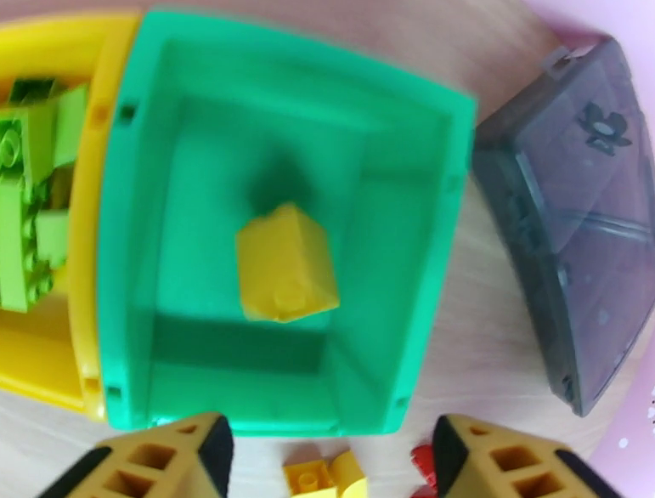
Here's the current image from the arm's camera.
Relative to the point at (x=310, y=76), how far back does the point at (x=292, y=198) sit?
Close to 0.071 m.
Relative to the point at (x=468, y=18), how far back does the point at (x=553, y=370) sit?
Close to 0.076 m.
Relative to the point at (x=307, y=209), how far back does the point at (x=516, y=389) sit?
Close to 0.094 m.
What's the depth to the point at (x=141, y=308)?
I'd say 0.125 m.
Estimate how far the point at (x=553, y=370) lies from the point at (x=292, y=198) in the physical scene.
Roughly 0.280 m in a straight line.
Now find how far the point at (x=468, y=18) is from the point at (x=310, y=76).
0.165 m or so.
